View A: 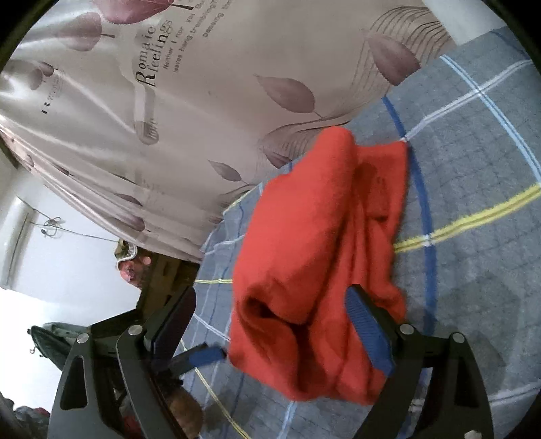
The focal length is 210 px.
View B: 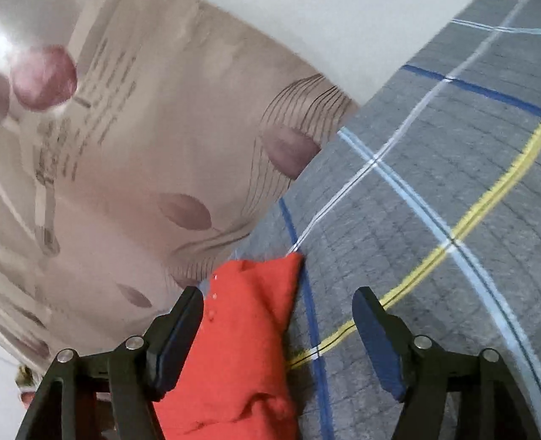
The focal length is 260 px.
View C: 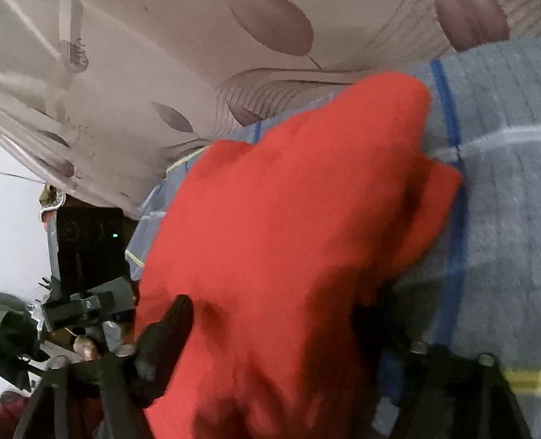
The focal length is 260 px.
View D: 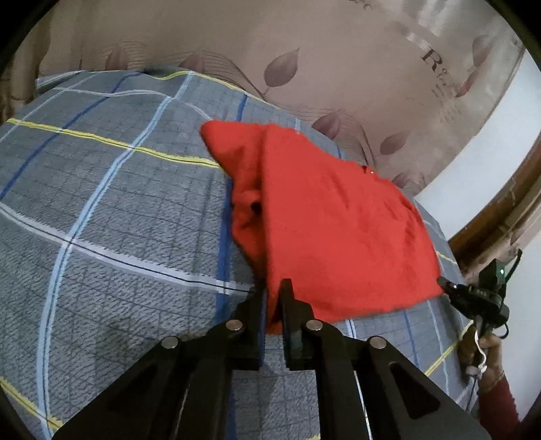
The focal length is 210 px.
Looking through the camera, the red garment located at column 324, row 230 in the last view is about 17 cm away.
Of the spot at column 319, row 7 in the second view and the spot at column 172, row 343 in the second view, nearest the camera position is the spot at column 172, row 343 in the second view.
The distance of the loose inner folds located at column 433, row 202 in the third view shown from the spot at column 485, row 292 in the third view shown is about 5 cm.
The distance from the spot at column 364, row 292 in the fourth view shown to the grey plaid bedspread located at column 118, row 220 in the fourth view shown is 20 cm.
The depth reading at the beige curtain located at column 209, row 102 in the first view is 27 cm.
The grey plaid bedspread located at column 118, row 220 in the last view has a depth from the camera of 11 cm.
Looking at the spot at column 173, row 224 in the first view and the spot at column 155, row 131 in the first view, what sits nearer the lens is the spot at column 155, row 131 in the first view.
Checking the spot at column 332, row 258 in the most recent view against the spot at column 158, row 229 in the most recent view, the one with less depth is the spot at column 158, row 229 in the most recent view.
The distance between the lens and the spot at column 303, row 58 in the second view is 23 cm.
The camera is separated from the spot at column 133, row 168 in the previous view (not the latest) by 60 cm.
